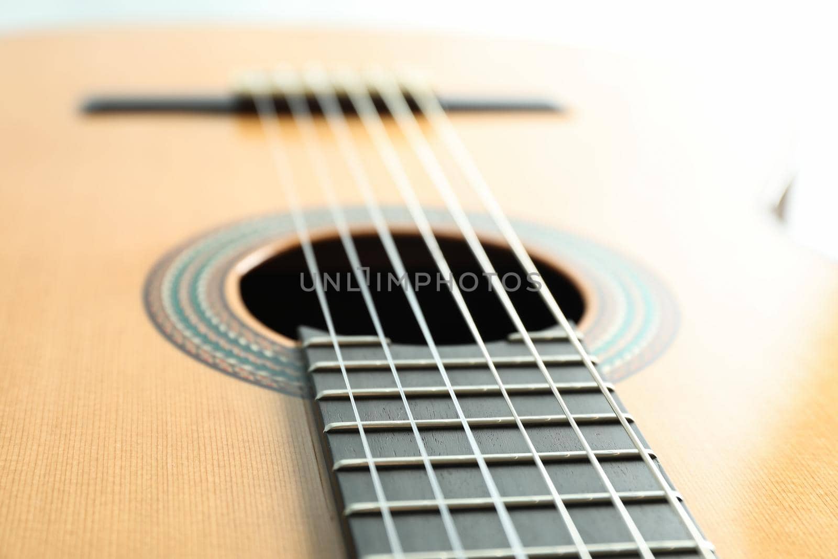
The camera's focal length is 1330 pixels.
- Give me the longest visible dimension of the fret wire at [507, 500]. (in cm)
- 5.8 cm.
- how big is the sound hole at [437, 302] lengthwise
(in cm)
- 8.8 cm.
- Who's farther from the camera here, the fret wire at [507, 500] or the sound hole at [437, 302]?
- The sound hole.
